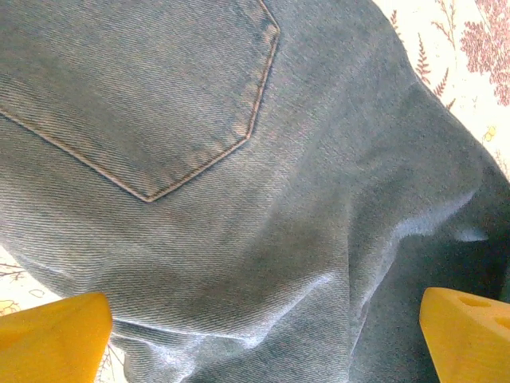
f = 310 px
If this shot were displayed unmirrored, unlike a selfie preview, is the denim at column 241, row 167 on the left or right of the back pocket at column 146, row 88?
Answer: right
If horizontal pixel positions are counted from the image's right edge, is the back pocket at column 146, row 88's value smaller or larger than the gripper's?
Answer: larger
